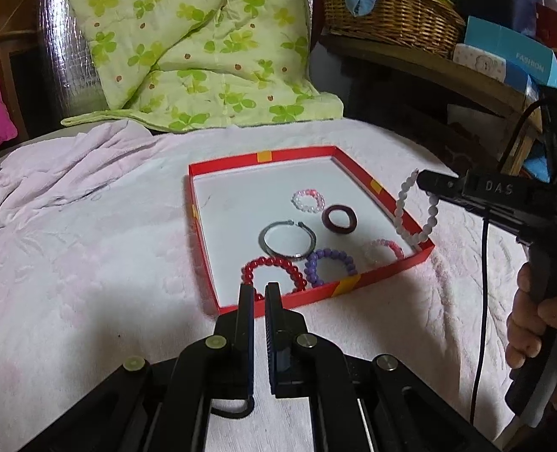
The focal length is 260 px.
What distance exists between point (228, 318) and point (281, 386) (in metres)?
0.037

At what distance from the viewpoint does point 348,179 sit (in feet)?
1.386

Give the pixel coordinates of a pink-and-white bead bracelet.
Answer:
(308, 201)

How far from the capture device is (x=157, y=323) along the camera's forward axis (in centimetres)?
22.5

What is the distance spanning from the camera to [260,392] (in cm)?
18.4

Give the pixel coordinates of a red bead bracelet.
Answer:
[274,272]

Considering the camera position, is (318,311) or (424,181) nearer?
(424,181)

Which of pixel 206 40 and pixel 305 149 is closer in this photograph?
pixel 305 149

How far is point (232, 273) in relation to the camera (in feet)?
0.880

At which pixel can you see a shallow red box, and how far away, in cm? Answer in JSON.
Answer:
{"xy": [300, 156], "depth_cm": 45.0}

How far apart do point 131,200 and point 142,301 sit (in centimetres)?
20.1

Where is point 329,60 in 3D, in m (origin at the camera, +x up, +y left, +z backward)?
(0.688, -0.229, -0.921)

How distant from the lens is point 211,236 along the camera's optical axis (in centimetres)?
30.8

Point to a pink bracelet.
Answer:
(384, 252)

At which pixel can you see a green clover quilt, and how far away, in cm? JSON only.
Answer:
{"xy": [191, 30], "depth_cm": 63.6}

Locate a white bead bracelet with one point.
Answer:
(414, 210)

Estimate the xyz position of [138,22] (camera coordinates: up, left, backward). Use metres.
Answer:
(0.632, 0.411, -0.531)

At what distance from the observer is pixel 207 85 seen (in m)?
0.672

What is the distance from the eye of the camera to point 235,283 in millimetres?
258

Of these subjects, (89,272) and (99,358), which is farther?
(89,272)

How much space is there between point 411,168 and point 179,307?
0.505 meters

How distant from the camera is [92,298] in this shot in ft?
0.754

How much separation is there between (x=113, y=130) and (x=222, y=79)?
1.269 feet
